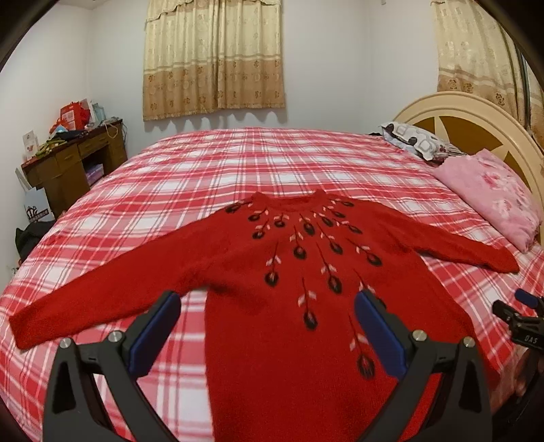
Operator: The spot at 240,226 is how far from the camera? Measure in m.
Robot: 0.366 metres
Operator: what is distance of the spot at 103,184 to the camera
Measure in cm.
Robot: 56.4 centimetres
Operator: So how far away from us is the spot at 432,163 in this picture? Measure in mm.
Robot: 814 millimetres
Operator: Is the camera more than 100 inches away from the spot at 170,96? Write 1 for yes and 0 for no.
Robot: 0
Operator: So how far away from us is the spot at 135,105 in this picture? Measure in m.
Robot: 1.664 metres
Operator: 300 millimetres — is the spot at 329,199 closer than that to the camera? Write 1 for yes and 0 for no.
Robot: 0
